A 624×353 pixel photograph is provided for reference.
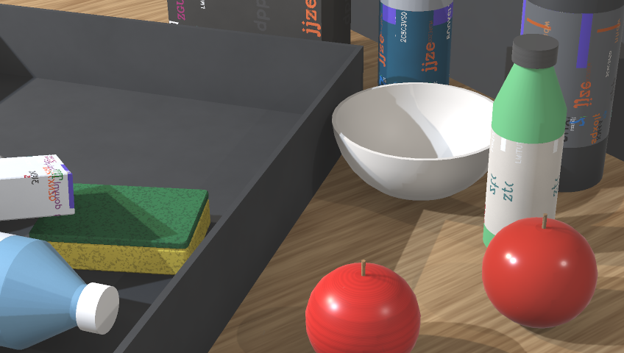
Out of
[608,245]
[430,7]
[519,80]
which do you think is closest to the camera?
[519,80]

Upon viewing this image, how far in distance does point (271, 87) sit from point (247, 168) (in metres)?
0.115

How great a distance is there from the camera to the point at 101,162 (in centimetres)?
89.3

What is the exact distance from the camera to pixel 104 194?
78.8 cm

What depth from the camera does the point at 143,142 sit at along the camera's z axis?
3.033 ft

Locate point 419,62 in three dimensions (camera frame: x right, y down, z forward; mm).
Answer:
(96, -102, 949)

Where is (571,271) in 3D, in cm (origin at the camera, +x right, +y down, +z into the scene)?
(16.0, 5.9, 65.4)

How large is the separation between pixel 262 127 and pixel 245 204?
25.4 cm

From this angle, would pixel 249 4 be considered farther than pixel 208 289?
Yes

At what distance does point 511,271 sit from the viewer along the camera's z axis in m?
0.661

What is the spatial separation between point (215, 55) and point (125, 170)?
0.153 meters

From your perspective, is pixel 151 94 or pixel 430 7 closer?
pixel 430 7

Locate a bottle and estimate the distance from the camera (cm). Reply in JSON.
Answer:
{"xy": [525, 137], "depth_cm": 71.5}

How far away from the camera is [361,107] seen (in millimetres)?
882

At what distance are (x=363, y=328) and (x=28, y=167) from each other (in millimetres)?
269

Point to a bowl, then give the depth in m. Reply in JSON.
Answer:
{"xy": [416, 134], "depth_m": 0.898}

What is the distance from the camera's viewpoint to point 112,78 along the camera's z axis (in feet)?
3.344

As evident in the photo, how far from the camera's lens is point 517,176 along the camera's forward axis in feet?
2.396

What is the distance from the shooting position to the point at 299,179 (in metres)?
0.804
